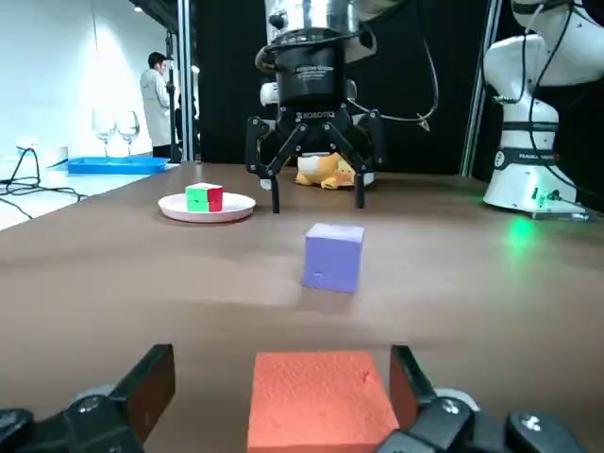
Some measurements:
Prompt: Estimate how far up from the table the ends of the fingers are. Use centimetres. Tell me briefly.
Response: The tool tip's height over the table is 8.5 cm.

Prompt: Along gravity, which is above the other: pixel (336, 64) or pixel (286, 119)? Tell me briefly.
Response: Of pixel (336, 64) and pixel (286, 119), pixel (336, 64) is higher.

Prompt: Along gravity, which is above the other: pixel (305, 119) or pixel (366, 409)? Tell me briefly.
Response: The one that's higher is pixel (305, 119).

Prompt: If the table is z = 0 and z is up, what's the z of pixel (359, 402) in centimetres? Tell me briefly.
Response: Pixel (359, 402) is 6.3 cm above the table.

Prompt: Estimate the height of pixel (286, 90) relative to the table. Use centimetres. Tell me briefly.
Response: Pixel (286, 90) is 21.6 cm above the table.

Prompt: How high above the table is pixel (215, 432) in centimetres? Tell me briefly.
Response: Measured up from the table, pixel (215, 432) is at 0.0 cm.

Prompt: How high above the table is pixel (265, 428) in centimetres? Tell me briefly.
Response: Relative to the table, the height of pixel (265, 428) is 6.3 cm.

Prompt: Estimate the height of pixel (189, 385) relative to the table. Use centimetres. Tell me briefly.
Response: Pixel (189, 385) is 0.0 cm above the table.

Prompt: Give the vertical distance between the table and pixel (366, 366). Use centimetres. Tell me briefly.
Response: Relative to the table, the height of pixel (366, 366) is 6.3 cm.

